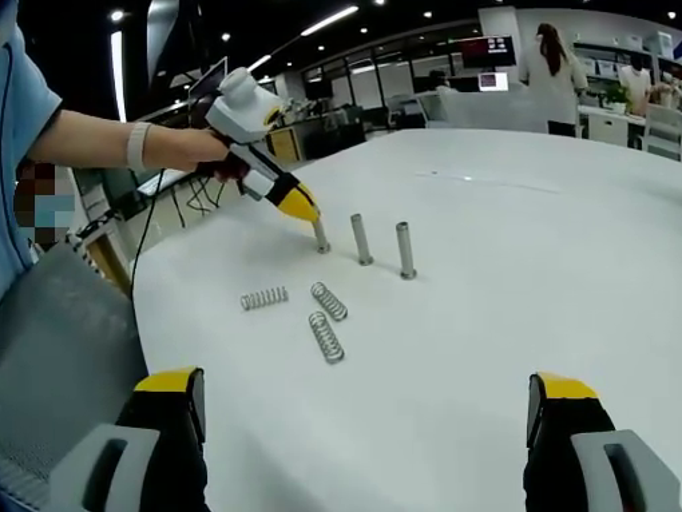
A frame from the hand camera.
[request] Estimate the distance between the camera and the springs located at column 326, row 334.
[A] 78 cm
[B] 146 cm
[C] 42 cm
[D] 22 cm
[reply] D
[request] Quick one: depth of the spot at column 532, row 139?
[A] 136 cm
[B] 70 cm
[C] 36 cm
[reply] B
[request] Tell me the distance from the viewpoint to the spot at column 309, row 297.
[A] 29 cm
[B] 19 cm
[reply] A
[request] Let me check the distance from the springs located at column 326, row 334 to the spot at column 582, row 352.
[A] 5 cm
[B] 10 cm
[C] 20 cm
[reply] C
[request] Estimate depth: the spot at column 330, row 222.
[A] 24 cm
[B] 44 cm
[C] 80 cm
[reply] B
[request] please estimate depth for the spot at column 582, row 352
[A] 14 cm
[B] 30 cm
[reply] A
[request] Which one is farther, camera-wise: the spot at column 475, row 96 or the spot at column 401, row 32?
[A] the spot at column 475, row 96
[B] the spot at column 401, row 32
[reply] B
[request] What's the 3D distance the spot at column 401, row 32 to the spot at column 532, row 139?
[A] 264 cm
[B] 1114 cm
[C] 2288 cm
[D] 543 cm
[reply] D
